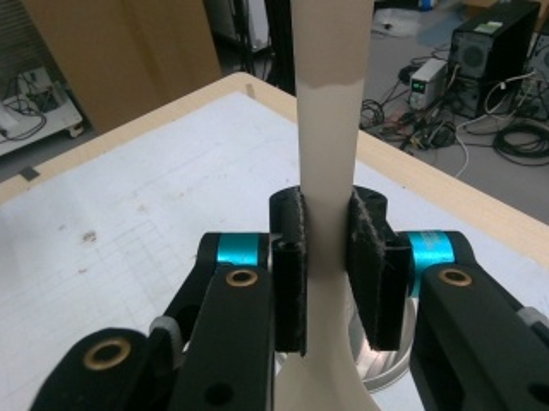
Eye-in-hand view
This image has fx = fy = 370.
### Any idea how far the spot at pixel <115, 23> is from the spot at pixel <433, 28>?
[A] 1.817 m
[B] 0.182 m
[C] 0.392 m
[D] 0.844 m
A

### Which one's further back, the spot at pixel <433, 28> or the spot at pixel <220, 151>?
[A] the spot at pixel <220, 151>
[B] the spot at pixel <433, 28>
B

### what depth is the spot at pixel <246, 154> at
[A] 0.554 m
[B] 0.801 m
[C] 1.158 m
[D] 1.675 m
A

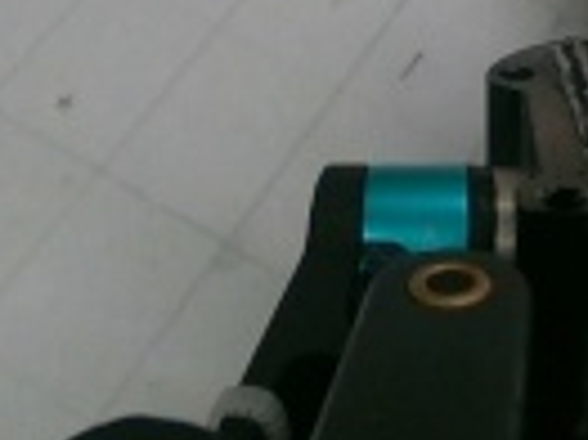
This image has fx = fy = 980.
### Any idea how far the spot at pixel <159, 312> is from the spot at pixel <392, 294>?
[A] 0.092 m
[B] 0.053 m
B

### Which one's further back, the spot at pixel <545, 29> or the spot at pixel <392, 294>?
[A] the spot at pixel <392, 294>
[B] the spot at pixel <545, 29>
B

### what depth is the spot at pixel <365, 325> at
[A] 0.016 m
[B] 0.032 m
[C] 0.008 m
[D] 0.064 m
D

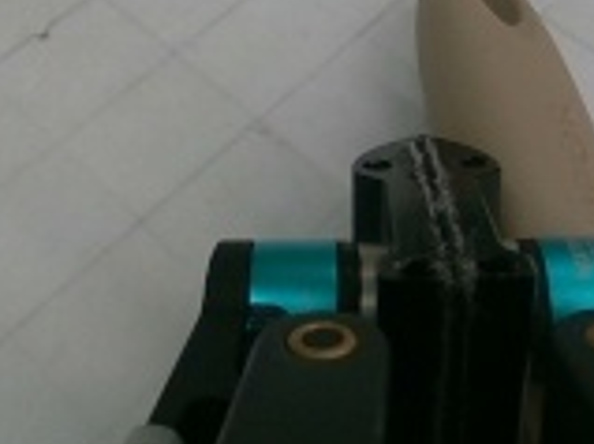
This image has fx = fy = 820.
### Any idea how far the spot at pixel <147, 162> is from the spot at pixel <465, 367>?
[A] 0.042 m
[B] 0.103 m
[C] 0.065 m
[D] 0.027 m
C

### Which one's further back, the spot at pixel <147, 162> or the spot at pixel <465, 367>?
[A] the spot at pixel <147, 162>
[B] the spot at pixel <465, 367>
A

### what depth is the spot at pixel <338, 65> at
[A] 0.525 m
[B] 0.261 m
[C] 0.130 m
C

